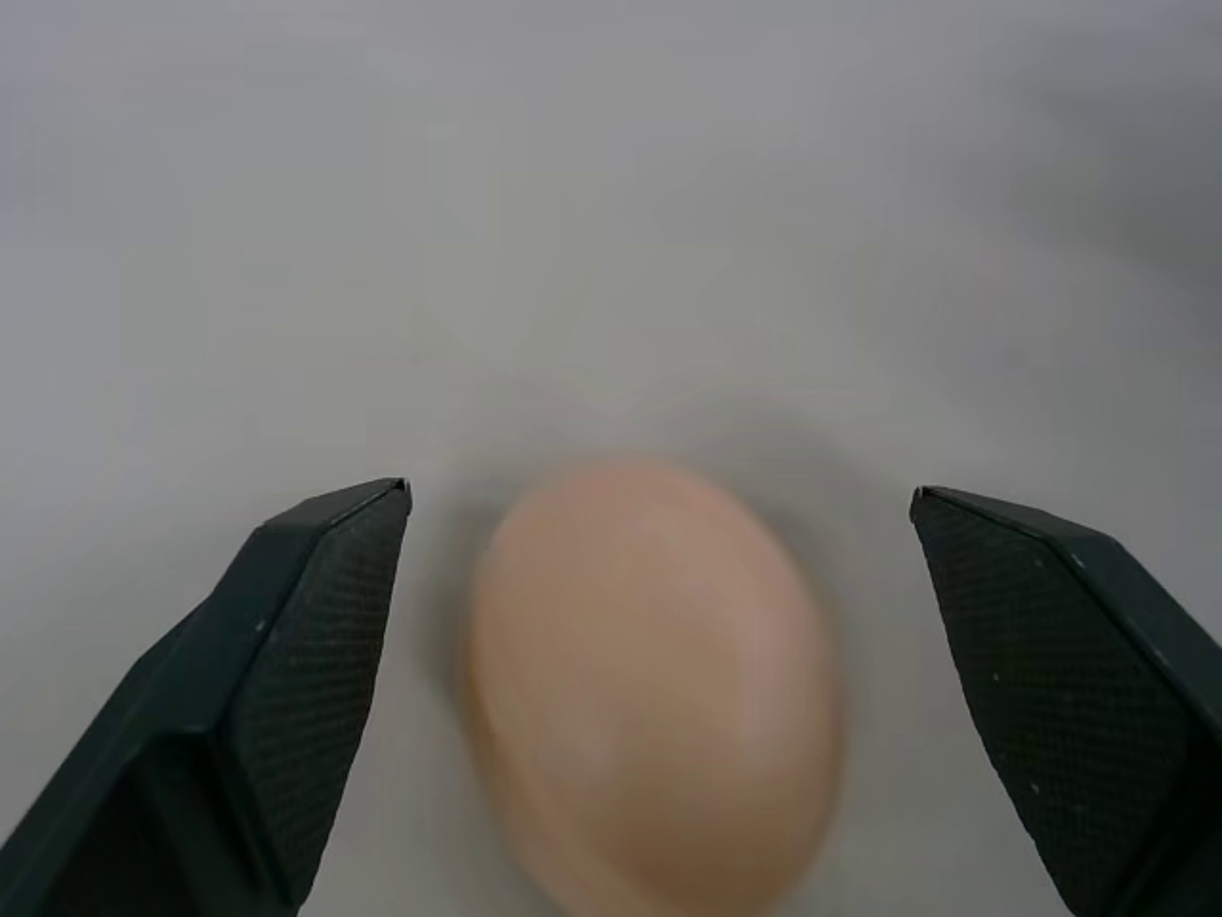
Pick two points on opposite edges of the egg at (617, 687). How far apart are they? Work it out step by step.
True size ≈ 4.5 cm
Edges: (466, 687), (839, 687)
Size in the image = 839 - 466 = 373 px
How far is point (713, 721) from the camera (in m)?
0.08
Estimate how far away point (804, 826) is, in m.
0.08
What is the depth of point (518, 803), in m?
0.08
